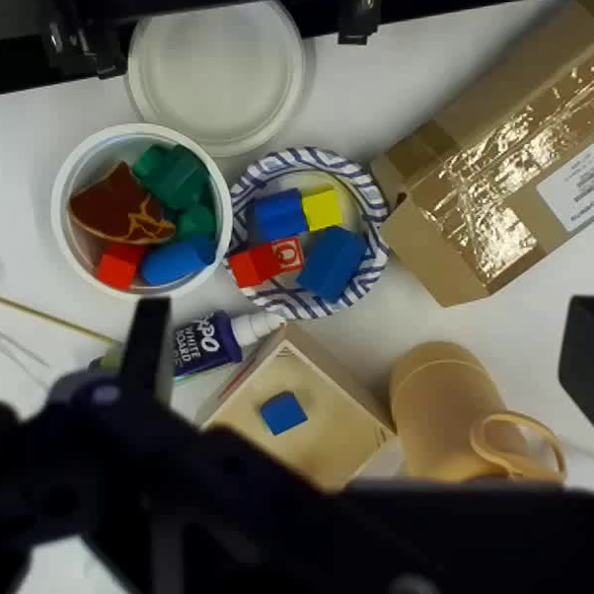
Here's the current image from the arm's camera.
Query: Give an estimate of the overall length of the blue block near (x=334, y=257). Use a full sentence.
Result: The longest visible dimension of the blue block near (x=334, y=257) is 0.061 meters.
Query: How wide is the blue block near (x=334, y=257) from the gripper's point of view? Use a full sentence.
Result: The blue block near (x=334, y=257) measures 0.043 meters across.
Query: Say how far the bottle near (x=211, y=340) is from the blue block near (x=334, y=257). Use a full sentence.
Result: A straight line from the bottle near (x=211, y=340) to the blue block near (x=334, y=257) would be 0.132 meters long.
